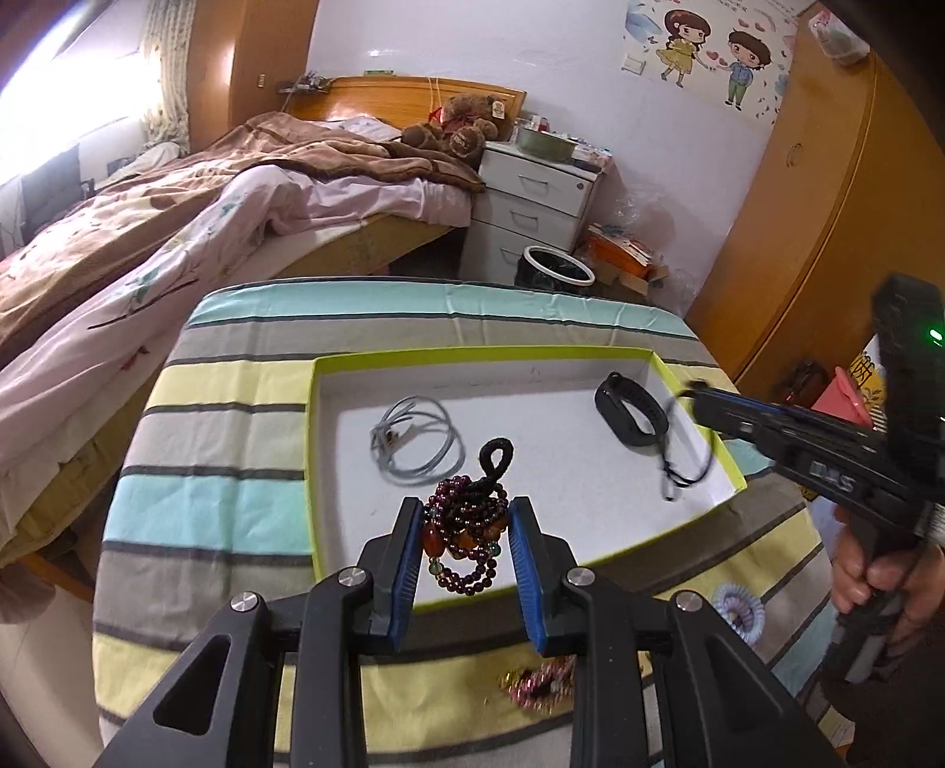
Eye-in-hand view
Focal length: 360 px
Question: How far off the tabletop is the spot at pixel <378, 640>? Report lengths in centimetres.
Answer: 10.0

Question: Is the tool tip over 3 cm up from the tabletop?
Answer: yep

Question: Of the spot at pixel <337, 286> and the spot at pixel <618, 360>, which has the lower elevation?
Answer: spot at pixel <337, 286>

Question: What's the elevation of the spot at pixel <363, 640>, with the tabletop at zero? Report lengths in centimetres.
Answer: 9.9

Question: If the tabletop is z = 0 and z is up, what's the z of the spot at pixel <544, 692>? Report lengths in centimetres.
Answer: 1.7

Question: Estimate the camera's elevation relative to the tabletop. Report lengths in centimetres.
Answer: 17.9

